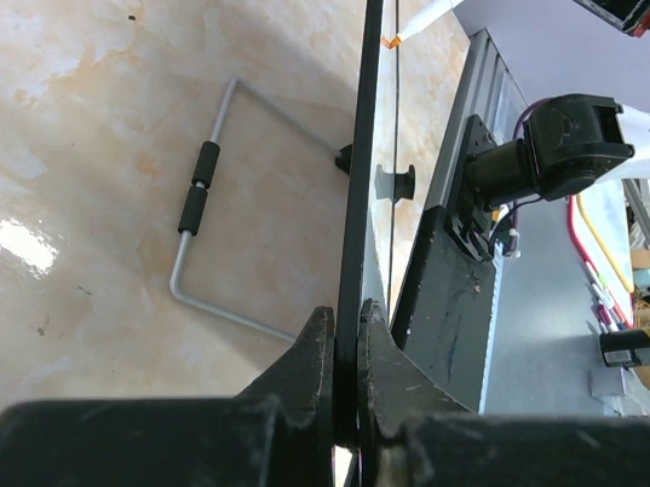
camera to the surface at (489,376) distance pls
45.5 cm.
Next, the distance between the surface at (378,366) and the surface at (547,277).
62.7 cm.
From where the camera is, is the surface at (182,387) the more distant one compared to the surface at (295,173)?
No.
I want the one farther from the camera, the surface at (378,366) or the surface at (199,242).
The surface at (199,242).
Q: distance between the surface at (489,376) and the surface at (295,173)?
28.5 cm.
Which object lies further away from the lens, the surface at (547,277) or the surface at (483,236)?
The surface at (547,277).
